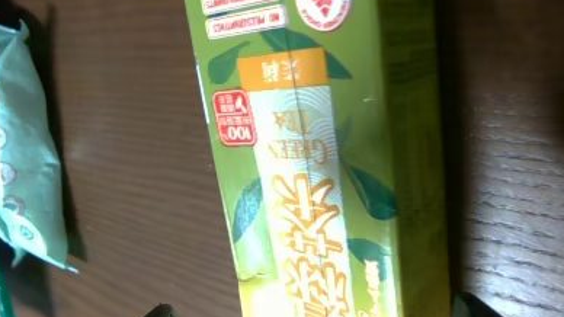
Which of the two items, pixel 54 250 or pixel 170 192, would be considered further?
pixel 54 250

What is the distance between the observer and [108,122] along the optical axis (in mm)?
219

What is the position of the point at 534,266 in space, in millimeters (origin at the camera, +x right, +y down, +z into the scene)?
(70, 30, 127)

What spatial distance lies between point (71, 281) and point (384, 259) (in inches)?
8.80

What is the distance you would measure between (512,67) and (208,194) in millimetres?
122

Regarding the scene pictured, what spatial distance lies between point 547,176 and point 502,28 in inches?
1.59

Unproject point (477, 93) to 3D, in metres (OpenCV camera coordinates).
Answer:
(0.053, -0.017, 0.125)

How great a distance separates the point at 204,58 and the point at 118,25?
9.1 cm

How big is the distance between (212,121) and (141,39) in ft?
0.269

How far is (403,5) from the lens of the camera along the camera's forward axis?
0.345 feet

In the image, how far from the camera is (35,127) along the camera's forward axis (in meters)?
0.230

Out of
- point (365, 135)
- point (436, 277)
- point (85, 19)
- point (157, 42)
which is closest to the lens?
point (365, 135)

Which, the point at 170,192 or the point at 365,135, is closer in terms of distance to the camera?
the point at 365,135

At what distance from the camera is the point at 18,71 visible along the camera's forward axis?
0.217 m

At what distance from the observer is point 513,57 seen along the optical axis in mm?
118

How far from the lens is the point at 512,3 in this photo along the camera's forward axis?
115 mm

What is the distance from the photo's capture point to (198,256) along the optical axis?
206 mm

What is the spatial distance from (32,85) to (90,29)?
0.142 feet

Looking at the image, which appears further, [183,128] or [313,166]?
[183,128]

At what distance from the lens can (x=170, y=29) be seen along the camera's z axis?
0.598 feet

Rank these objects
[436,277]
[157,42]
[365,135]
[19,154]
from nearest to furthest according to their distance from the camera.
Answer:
[365,135] < [436,277] < [157,42] < [19,154]

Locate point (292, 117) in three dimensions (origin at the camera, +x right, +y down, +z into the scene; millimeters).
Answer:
(3, -10, 114)

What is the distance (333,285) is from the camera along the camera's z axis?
121mm
